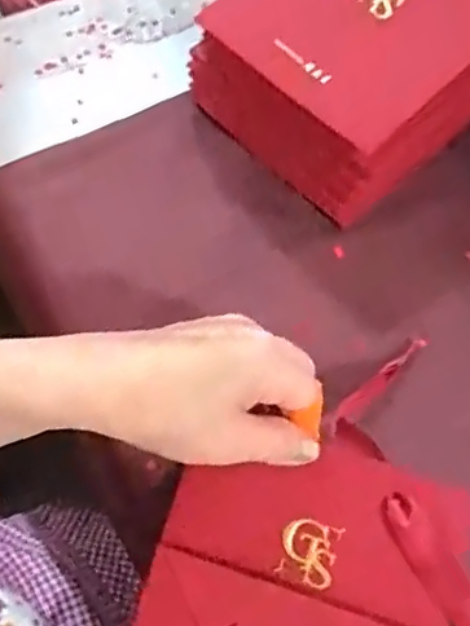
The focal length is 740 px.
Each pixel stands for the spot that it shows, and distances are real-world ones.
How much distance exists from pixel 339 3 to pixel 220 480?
0.29 metres

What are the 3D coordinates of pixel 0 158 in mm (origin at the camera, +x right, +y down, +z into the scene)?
(-156, -102, 493)

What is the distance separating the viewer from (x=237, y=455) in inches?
12.99

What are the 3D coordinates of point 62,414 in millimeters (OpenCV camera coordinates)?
(-74, 43, 310)

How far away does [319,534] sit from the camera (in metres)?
0.35

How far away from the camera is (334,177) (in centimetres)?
44.5

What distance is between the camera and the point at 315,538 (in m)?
0.35

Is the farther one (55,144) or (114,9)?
(114,9)

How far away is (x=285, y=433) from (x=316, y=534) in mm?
54

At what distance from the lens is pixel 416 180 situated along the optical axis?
1.592ft

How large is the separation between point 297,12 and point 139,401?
0.884 ft

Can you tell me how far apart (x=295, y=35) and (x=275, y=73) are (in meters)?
0.03

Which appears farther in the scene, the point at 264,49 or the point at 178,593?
the point at 264,49

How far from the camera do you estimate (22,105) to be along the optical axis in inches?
20.18

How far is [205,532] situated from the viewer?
1.160 feet

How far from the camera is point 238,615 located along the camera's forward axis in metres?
0.34

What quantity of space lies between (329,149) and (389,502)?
203 mm

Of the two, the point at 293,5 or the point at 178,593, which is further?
the point at 293,5

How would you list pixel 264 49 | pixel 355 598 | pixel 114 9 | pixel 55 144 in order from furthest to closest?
pixel 114 9, pixel 55 144, pixel 264 49, pixel 355 598

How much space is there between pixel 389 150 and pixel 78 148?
201mm

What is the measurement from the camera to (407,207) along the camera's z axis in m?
0.48

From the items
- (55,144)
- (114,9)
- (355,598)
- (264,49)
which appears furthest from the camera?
(114,9)

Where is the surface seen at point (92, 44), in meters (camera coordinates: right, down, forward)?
(-0.103, -0.193, 0.545)
